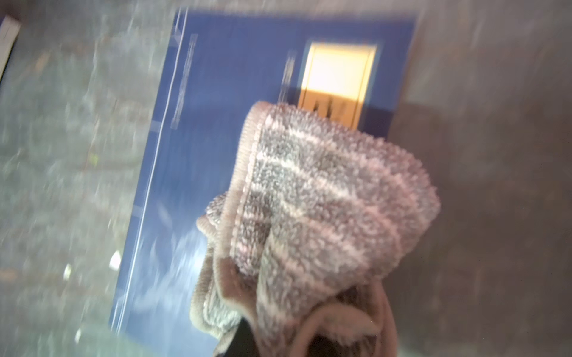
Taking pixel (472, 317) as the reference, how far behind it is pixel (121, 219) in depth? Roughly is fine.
0.05 m
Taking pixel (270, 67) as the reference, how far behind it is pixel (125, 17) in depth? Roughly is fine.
0.04 m
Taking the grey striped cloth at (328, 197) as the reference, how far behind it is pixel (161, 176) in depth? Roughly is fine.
0.06 m
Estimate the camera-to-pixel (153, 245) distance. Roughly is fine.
0.12 m
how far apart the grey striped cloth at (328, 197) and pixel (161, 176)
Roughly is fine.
0.10 m
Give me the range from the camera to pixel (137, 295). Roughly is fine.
0.12 m
